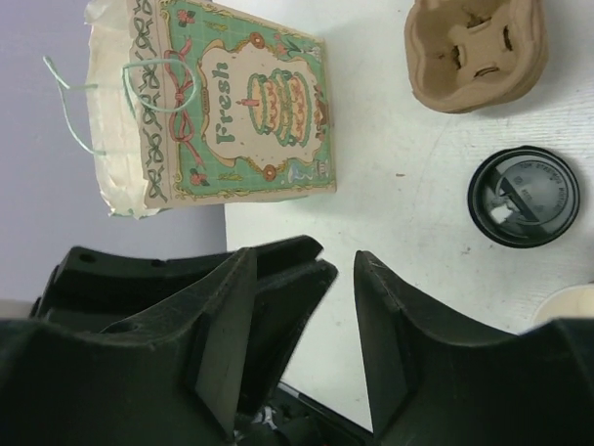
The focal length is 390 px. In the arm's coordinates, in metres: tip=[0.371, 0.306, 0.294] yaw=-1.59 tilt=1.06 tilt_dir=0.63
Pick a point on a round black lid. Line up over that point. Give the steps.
Round black lid: at (524, 191)
Where the gripper would land: (539, 211)
Error right in the picture ≈ -0.014 m
Error up in the picture ≈ 0.017 m
Picture right, in the arm's axes = (cos(yaw), sin(yaw)) = (cos(-1.59), sin(-1.59)) = (-0.019, -1.000)
Picture up, in the arm's axes = (-sin(yaw), cos(yaw)) = (1.000, -0.019)
Move = error right · picture right + error up · picture up = -0.014 · (-0.019, -1.000) + 0.017 · (1.000, -0.019) = (0.017, 0.014) m
New position = tip + move = (0.371, 0.306) + (0.017, 0.014) = (0.388, 0.320) m
Distance to move = √(0.017² + 0.014²) = 0.022 m
Lined up before moving (within 0.02 m)? 0.022 ≥ 0.02, so no
